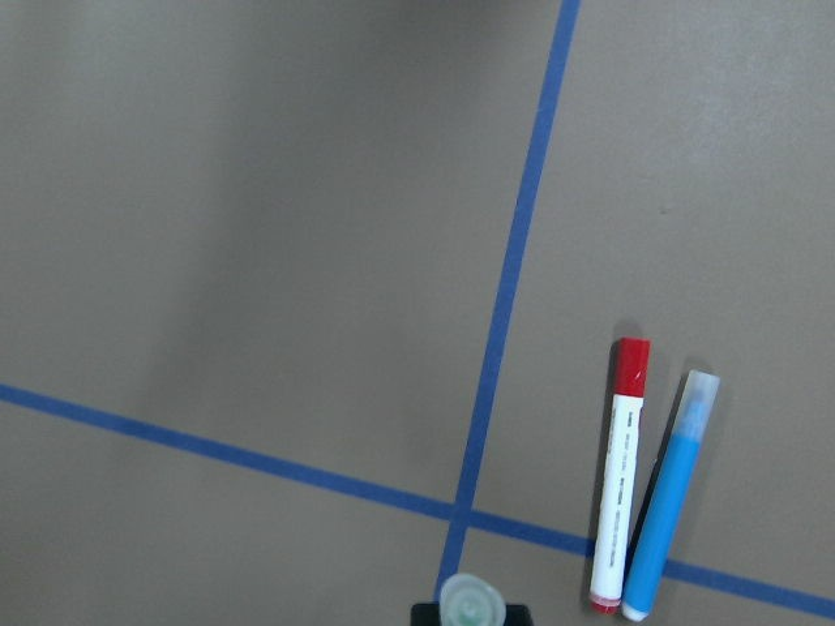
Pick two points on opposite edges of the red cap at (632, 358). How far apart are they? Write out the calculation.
Actual size ≈ 3.0 cm
Opposite edges: (628, 394), (635, 338)
Size in the image = √((635 − 628)² + (394 − 338)²) = 56 px
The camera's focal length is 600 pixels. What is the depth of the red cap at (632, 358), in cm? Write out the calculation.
Distance from the camera = focal length × actual size / size in the image = 600 × 3.0 / 56 = 32.1 cm
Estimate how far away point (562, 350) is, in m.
0.33
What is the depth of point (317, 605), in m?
0.34
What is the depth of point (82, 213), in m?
0.37
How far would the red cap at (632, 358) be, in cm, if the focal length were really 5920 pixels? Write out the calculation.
Distance from the camera = focal length × actual size / size in the image = 5920 × 3.0 / 56 = 317.1 cm
